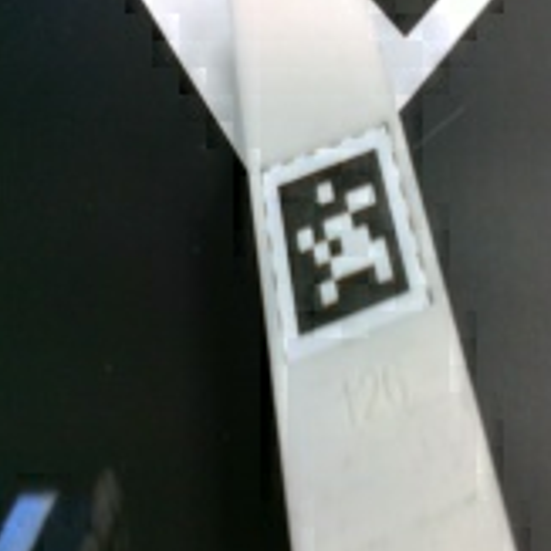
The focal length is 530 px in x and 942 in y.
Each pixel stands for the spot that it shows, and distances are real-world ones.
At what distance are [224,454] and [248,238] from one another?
3.3cm

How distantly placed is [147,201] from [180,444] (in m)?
0.04

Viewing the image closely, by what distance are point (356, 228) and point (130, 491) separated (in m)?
0.06

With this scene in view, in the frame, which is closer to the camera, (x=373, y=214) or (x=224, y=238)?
(x=373, y=214)

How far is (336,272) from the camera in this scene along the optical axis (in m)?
0.09

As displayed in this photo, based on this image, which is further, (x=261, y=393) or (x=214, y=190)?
(x=214, y=190)

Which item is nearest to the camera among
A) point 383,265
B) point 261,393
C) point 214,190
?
point 383,265

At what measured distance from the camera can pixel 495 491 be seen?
0.245 feet

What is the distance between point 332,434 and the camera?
0.08 meters

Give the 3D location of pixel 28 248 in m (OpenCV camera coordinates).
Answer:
(-0.063, -0.004, 0.143)

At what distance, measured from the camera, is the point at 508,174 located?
5.15 inches

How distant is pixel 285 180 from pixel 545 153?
0.07 metres

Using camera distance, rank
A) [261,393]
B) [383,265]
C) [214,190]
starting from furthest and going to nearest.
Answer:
[214,190] → [261,393] → [383,265]

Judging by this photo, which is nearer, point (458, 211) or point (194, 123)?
point (458, 211)

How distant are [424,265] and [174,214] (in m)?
0.07

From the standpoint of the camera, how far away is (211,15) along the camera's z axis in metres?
0.17

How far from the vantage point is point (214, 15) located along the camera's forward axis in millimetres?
167

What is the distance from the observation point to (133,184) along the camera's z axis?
0.480 ft

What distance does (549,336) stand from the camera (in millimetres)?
114

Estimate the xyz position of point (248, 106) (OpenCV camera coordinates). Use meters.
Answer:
(-0.005, -0.019, 0.107)

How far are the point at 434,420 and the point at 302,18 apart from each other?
5.8cm

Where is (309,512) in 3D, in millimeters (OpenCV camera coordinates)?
(5, 19, 77)

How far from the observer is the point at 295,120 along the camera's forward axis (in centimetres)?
10.4
